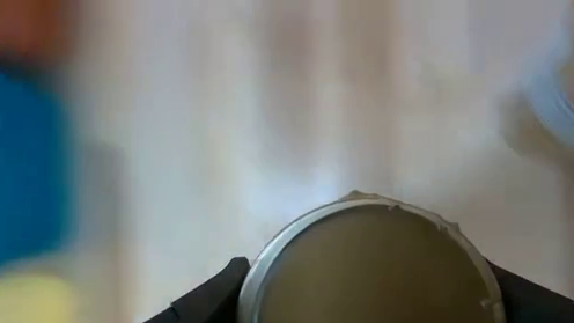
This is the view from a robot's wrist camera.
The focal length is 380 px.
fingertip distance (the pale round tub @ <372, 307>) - 3.3 cm
